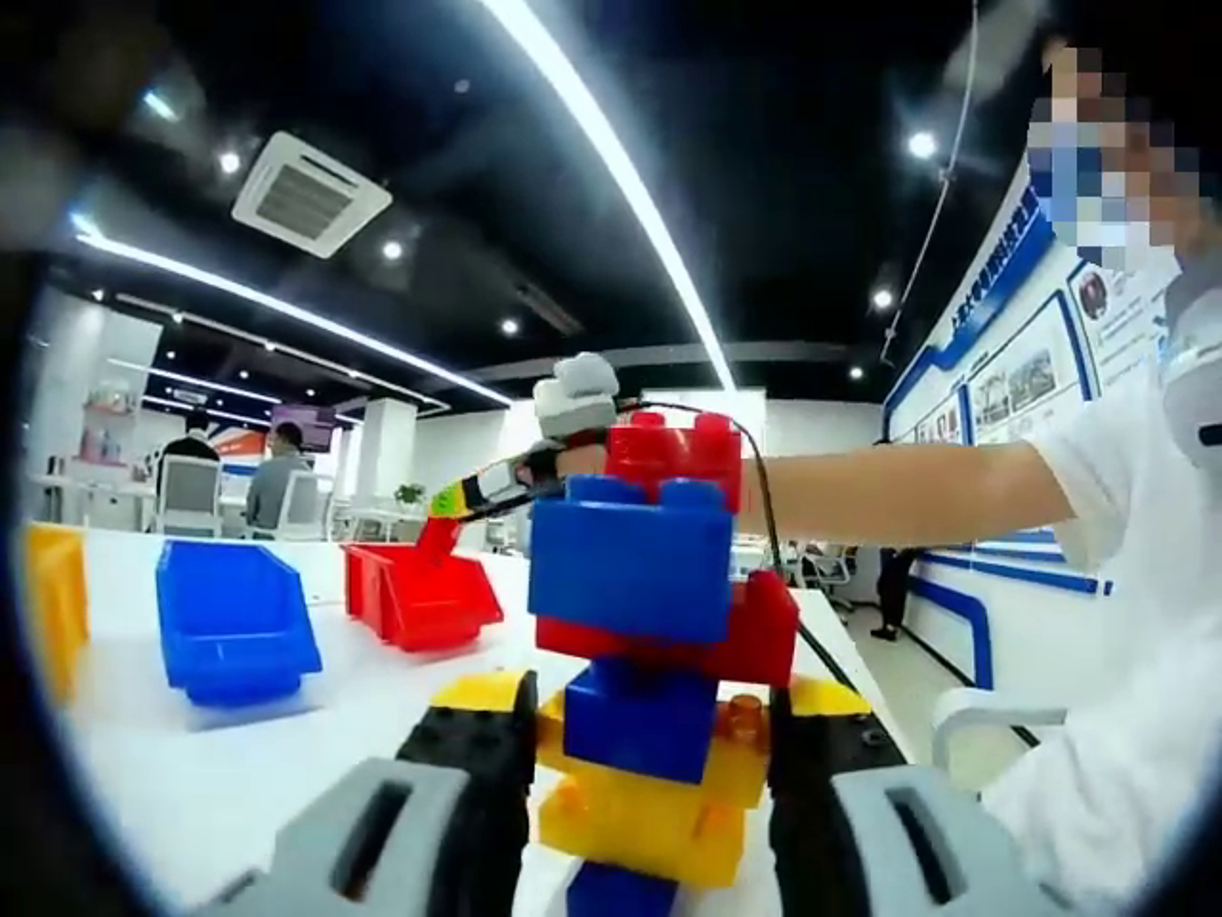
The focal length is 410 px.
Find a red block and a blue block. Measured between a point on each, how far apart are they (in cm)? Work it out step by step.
Red block: pixel (753, 654), depth: about 9.1 cm
Blue block: pixel (621, 564), depth: about 7.6 cm
Difference in the image plane: about 4.1 cm
Depth difference = 9.1 - 7.6 = 1.5 cm
Straight-line distance = sqrt(difference in the image plane^2 + depth difference^2) = sqrt(4.1^2 + 1.5^2) = 4.4 cm
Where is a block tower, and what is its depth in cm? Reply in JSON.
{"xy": [659, 759], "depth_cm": 7.9}
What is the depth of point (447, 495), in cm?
31.2
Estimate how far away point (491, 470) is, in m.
0.306
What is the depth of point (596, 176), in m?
1.891
